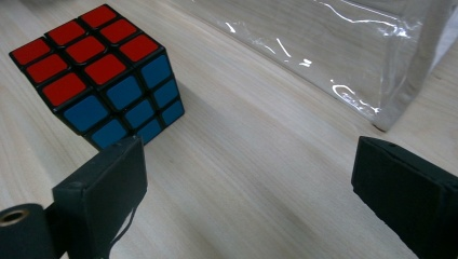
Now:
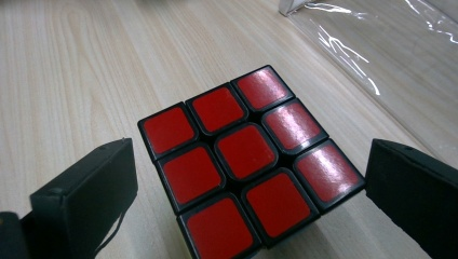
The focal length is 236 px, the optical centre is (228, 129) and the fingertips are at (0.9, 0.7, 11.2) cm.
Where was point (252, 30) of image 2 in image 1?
[132, 9]
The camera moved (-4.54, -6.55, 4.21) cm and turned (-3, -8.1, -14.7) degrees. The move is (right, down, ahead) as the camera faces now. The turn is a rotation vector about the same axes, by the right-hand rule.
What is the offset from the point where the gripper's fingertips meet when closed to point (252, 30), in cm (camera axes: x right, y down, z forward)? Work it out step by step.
In image 1: (132, 9)
Lens distortion: small
Without the rotation = (132, 9) rotated by (3, 8.1, 14.7) degrees = (201, -18)
Disparity in x = 201 - 252 = -51 px
Pixels from centre = 201 - 228 = -27 px
Depth = (focal length * move right - pixels from centre * move ahead) / disparity = (236 * (-4.54) - (-27) * 4.21) / (-51) = (-1071.44 - (-113.67)) / (-51) = -957.77 / (-51) = 18.8 cm
Right of the camera = (x - centre x) * depth / focal length = (252 - 228) * 18.8 / 236 = 1.9 cm
Down from the camera = (y - centre y) * depth / focal length = (30 - 129) * 18.8 / 236 = -7.9 cm
Offset = (right, down, depth) - fingertips = (1.9, -7.9, 18.8) - (0.9, 0.7, 11.2) = (1.0, -8.6, 7.6) cm
Between the fingers? no
